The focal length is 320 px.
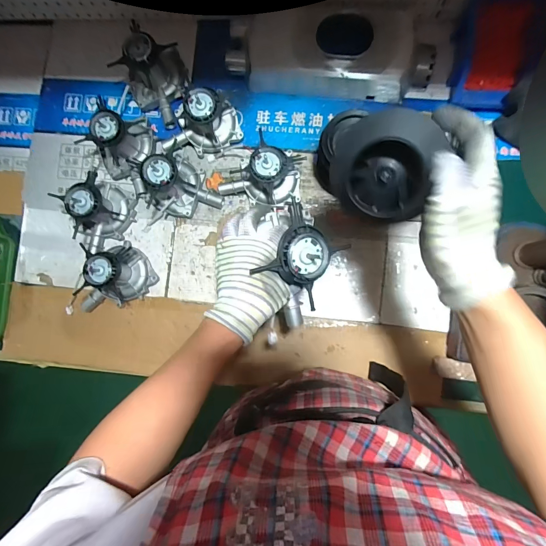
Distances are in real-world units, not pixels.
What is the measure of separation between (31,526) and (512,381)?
1.245 feet

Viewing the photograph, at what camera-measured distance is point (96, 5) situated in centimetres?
65.8

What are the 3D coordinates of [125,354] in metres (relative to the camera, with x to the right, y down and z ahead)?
(-0.308, 0.171, 0.672)

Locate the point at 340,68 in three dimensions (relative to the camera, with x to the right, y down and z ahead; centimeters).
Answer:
(12.2, -37.2, 58.3)

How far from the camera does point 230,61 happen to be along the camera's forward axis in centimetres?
61.4

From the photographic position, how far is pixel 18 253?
680mm

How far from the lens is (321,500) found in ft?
0.576

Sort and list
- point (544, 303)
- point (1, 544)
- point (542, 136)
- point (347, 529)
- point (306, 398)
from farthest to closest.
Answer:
point (542, 136) > point (544, 303) > point (306, 398) > point (1, 544) > point (347, 529)

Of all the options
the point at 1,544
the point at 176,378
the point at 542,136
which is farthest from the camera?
the point at 542,136

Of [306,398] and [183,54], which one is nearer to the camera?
[306,398]

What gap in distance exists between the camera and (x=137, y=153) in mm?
637

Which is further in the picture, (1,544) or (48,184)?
(48,184)

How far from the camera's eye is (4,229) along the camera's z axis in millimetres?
680

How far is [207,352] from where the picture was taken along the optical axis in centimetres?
33.9

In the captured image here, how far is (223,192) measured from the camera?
2.038ft

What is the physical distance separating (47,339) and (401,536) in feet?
2.409

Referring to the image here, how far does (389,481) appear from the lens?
0.643 ft

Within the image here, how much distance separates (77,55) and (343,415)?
831mm

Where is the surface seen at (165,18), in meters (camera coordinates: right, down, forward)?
(-0.223, -0.528, 0.664)

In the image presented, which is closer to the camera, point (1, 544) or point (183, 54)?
point (1, 544)

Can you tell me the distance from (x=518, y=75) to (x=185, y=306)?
737mm

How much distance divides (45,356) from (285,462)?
0.663m

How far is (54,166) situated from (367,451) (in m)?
0.775
